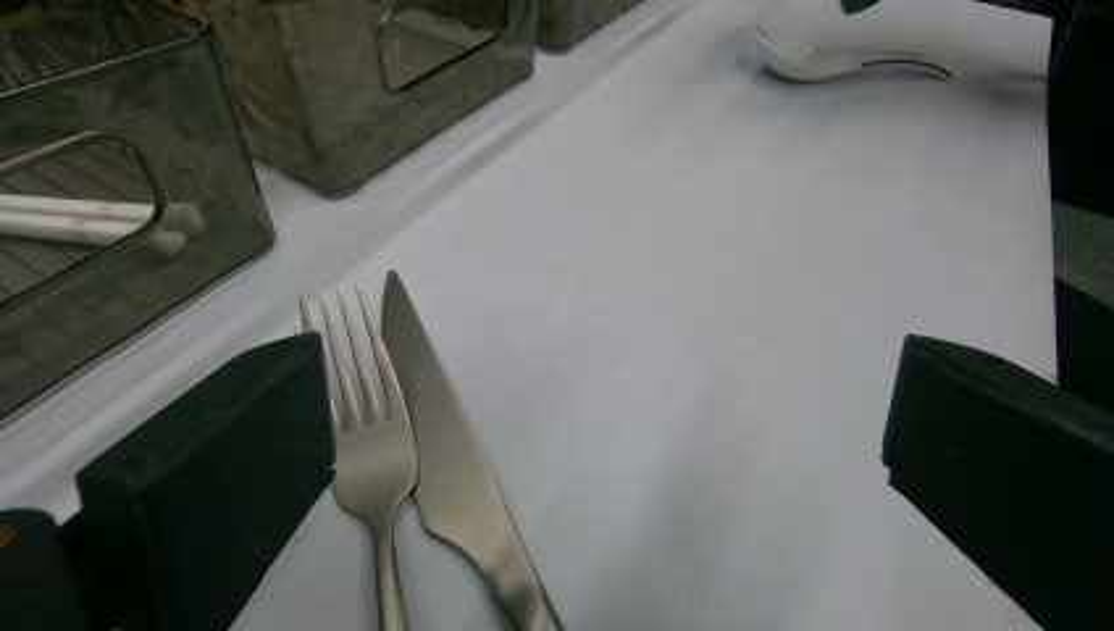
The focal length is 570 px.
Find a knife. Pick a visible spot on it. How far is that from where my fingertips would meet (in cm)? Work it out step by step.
Where the fingertips would meet: pixel (608, 348), depth ≈ 11.2 cm
Knife: pixel (458, 498), depth ≈ 15.0 cm
Forward = object depth - fingertip depth = 15.0 - 11.2 = 3.8 cm
Right of the fingertips ≈ -3.6 cm
Down from the fingertips ≈ 4.2 cm
Total distance = √(forward² + right² + down²) = √(3.8² + (-3.6)² + 4.2²) = 6.7 cm
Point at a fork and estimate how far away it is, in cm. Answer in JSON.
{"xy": [374, 435], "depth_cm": 16.1}
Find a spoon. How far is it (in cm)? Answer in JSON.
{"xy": [805, 64], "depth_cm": 33.5}
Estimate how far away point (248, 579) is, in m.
0.07
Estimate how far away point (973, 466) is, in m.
0.07
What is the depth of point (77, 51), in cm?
21.5
